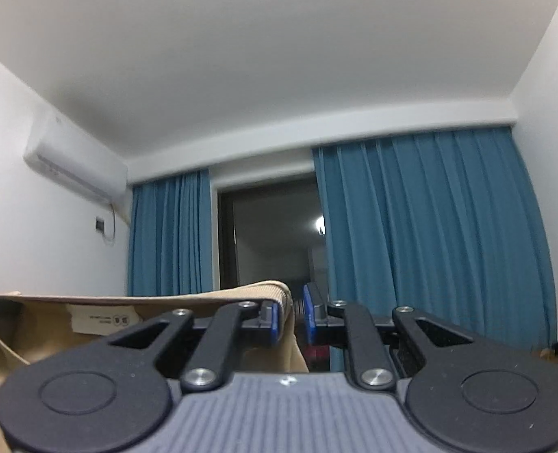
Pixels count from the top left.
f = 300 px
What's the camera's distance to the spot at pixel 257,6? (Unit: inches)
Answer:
45 in
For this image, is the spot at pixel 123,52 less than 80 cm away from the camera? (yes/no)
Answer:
No
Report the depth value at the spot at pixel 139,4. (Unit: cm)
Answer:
100 cm
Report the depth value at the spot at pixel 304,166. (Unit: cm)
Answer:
214 cm
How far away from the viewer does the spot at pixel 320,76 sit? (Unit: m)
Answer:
1.62 m
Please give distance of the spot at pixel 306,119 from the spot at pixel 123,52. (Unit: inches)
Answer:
50 in
